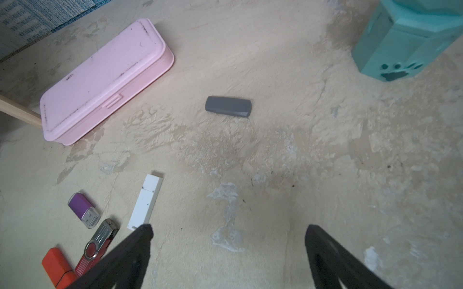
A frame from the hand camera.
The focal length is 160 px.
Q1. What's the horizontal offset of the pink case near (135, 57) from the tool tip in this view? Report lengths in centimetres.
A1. Looks like 12.7 cm left.

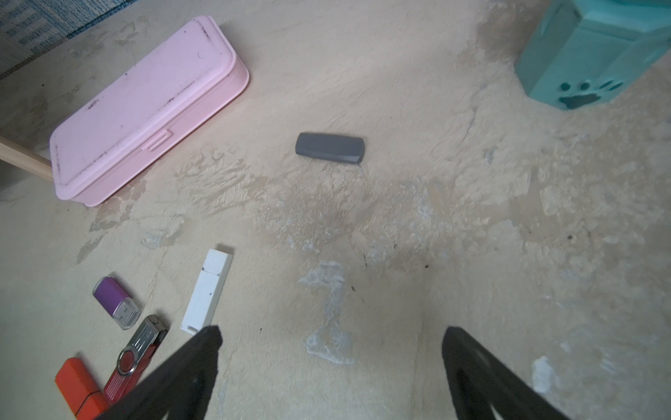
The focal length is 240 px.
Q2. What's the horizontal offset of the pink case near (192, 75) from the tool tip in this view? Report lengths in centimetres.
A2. Looks like 12.7 cm left.

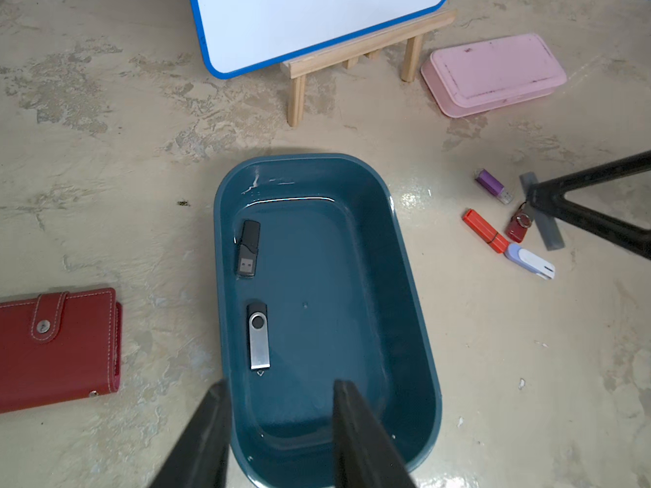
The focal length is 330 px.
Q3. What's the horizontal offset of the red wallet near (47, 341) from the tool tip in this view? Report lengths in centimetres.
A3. Looks like 19.1 cm left.

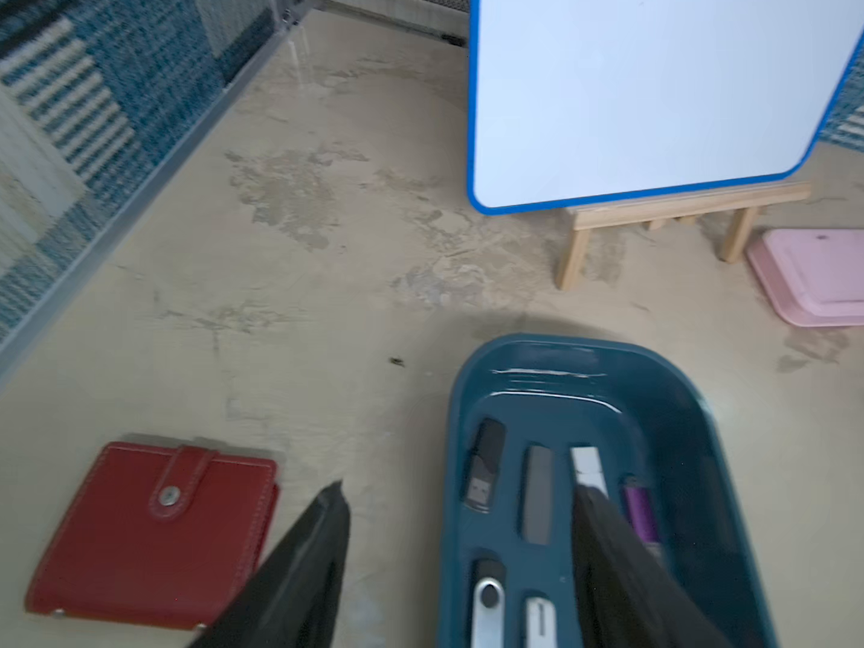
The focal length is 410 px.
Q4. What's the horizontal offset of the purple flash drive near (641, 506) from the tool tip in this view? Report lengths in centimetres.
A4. Looks like 11.9 cm right.

